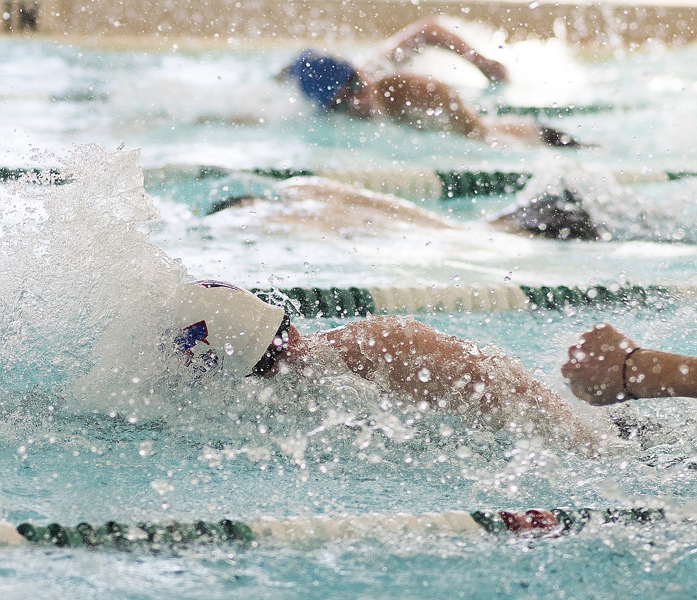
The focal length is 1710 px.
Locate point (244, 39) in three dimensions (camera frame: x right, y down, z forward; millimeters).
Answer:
(-801, -2010, 13148)

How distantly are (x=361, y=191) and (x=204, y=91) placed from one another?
4.26 m

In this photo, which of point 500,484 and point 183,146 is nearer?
point 500,484

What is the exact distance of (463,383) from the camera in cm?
324

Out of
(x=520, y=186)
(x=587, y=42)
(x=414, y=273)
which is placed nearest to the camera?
(x=414, y=273)

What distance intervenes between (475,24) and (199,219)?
792 centimetres

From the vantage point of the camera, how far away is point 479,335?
4516 millimetres

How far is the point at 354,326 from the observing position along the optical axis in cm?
329

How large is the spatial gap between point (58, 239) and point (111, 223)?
12 centimetres

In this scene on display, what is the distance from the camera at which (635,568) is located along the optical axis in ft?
8.18

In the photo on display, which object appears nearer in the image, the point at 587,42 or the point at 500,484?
the point at 500,484

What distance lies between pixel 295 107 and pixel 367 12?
463 cm

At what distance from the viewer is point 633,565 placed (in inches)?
98.7

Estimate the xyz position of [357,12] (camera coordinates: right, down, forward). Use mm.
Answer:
(68, -2251, 13352)

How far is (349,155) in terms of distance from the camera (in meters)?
8.11

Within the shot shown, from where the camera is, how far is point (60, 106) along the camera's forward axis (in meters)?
9.27

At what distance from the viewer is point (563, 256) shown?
5.71 m

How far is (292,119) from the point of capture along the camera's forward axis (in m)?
9.01

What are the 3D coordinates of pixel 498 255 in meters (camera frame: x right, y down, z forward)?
(0.49, -0.15, 5.63)

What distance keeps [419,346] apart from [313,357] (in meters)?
0.20

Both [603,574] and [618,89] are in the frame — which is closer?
[603,574]

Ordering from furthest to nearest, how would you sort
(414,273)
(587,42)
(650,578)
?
(587,42) > (414,273) > (650,578)

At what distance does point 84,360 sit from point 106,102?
6631 mm
